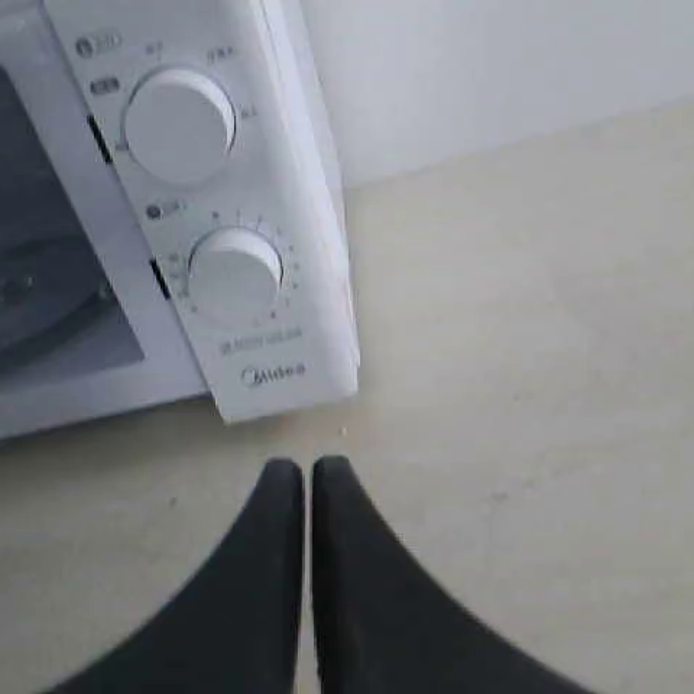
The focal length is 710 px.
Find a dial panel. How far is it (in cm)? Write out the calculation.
Pixel: (221, 262)
Opposite edges: (137, 221), (309, 149)
Size in pixels = sqrt((309 - 137)^2 + (221 - 149)^2) = 186 px
Actual size ≈ 8.7 cm
Distance = focal length * actual size / size in pixels = 710 * 8.7 / 186 = 33.2 cm
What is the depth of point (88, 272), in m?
0.53
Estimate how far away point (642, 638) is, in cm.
26.2
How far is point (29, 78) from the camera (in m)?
0.32
